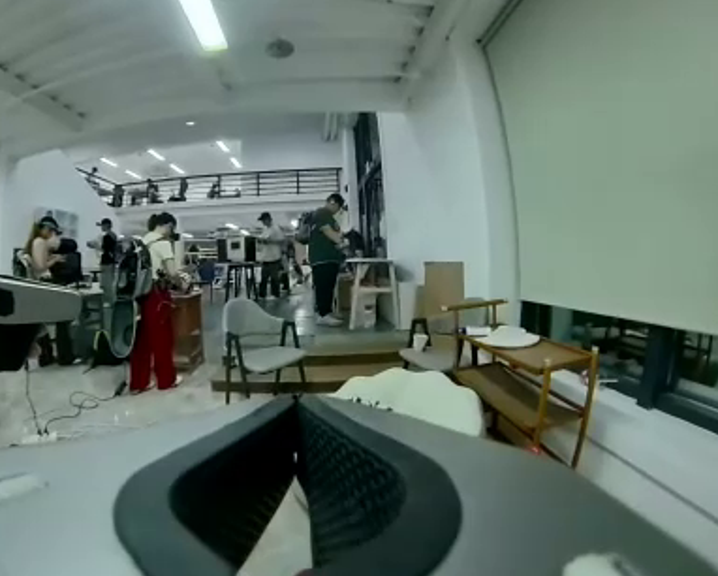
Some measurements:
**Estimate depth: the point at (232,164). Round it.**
4.1 m

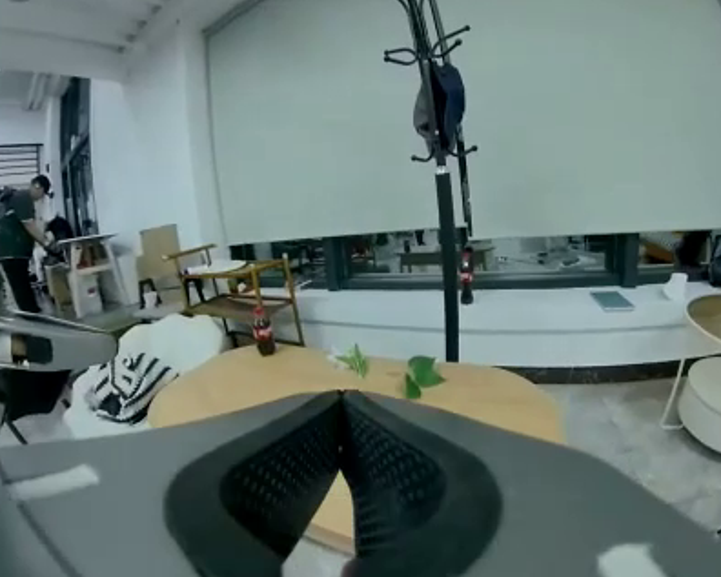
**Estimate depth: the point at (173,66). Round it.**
1.5 m

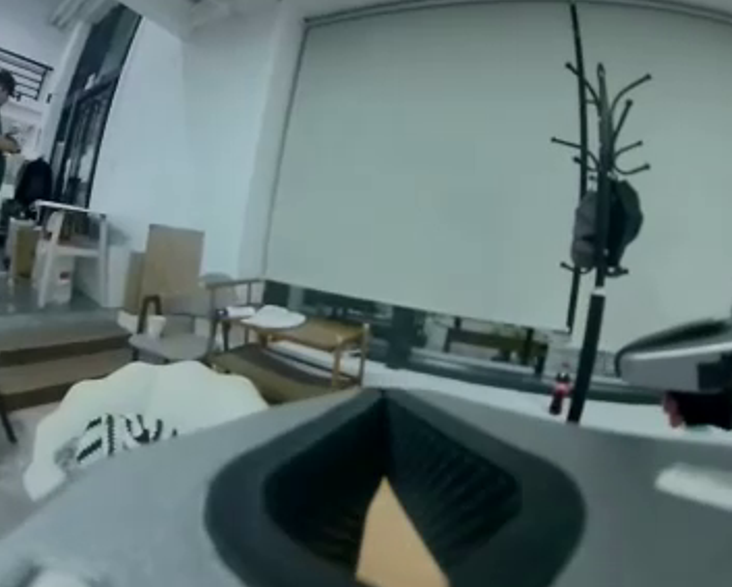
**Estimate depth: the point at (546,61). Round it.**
1.2 m

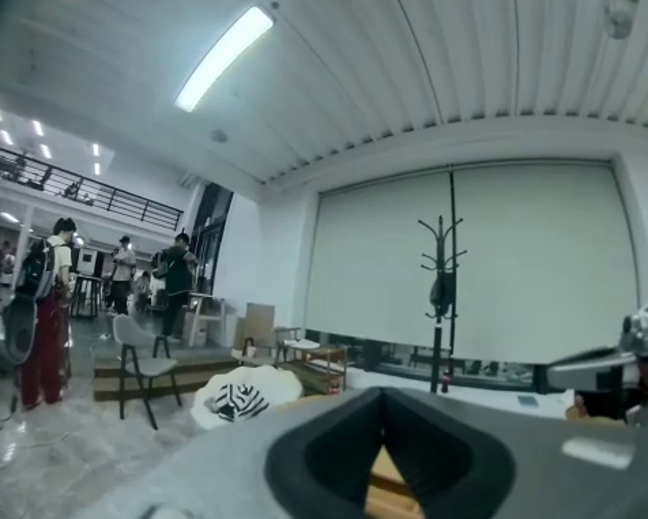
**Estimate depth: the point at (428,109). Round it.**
1.6 m

